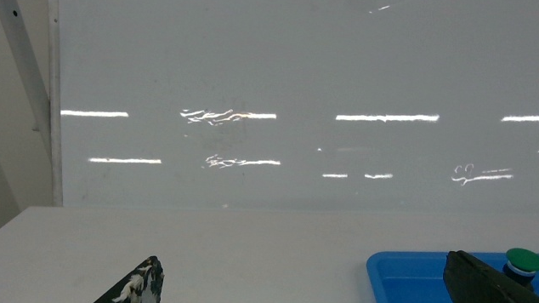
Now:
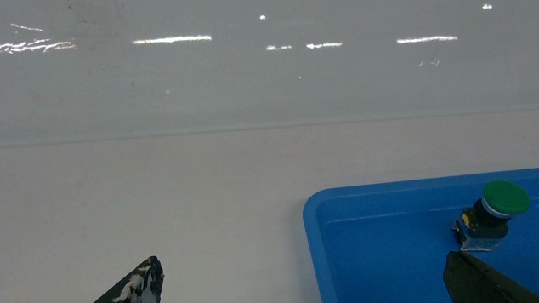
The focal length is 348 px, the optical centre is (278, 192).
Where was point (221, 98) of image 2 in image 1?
[304, 189]
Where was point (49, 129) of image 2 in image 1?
[180, 201]
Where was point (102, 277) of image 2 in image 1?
[216, 296]
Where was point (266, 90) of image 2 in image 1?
[338, 185]
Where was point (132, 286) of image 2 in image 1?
on the gripper
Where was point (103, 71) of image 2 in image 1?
[226, 164]
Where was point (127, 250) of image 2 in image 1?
[233, 281]
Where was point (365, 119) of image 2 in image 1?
[415, 213]
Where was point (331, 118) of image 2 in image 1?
[387, 211]
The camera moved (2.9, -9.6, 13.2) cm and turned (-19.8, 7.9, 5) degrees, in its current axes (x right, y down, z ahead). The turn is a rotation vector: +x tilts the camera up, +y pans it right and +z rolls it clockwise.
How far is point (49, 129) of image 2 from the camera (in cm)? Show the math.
In image 1: (180, 201)
Lens distortion: small
Without the rotation = (180, 201) rotated by (19.8, -7.9, -5) degrees = (115, 86)
Disparity in x = 115 - 49 = 66 px
Pixels from centre = 115 - 278 = -163 px
Depth = (focal length * move right - pixels from centre * move ahead) / disparity = (348 * 2.9 - (-163) * 13.2) / 66 = (1009.2 - (-2151.6)) / 66 = 3160.8 / 66 = 47.9 cm
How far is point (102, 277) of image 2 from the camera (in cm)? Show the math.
In image 1: (216, 296)
Lens distortion: small
Without the rotation = (216, 296) rotated by (19.8, -7.9, -5) degrees = (173, 181)
Disparity in y = 181 - 277 = -96 px
Pixels from centre = 181 - 192 = -11 px
Depth = (focal length * move down - pixels from centre * move ahead) / disparity = (348 * (-9.6) - (-11) * 13.2) / (-96) = (-3340.8 - (-145.2)) / (-96) = -3195.6 / (-96) = 33.3 cm
